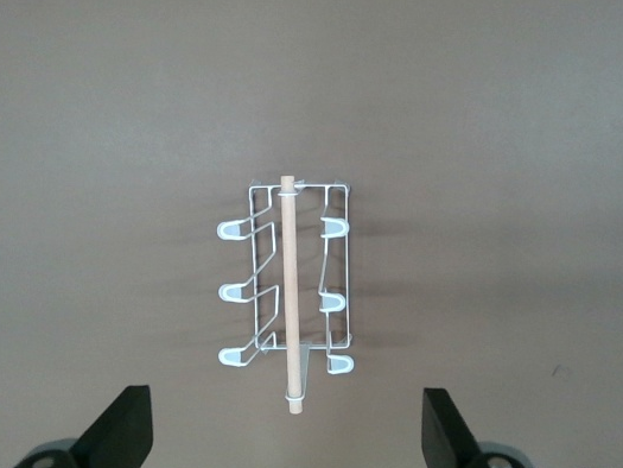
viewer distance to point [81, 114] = 62.9cm
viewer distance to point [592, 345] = 64.0cm
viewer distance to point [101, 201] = 64.3cm
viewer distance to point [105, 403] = 68.3cm
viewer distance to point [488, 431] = 66.4cm
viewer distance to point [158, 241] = 64.7cm
